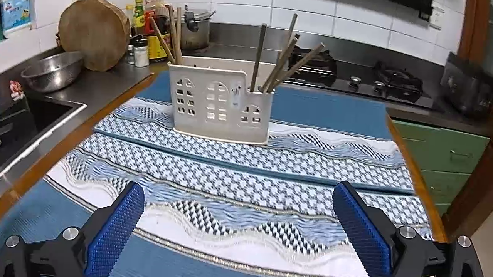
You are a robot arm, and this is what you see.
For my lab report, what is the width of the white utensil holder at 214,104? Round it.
My estimate is 19 cm.

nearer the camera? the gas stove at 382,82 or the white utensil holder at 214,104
The white utensil holder, I think.

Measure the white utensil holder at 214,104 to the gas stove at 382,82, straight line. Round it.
~74 cm

